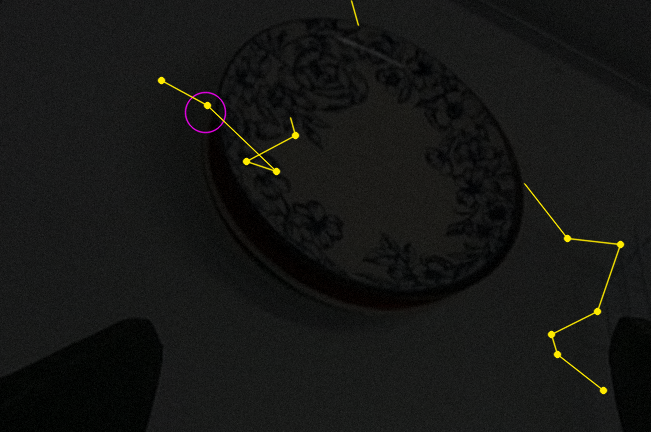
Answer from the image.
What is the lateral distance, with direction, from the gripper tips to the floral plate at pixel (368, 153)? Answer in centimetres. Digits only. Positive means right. -2.2
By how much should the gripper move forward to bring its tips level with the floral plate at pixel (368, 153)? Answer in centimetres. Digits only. 30.5
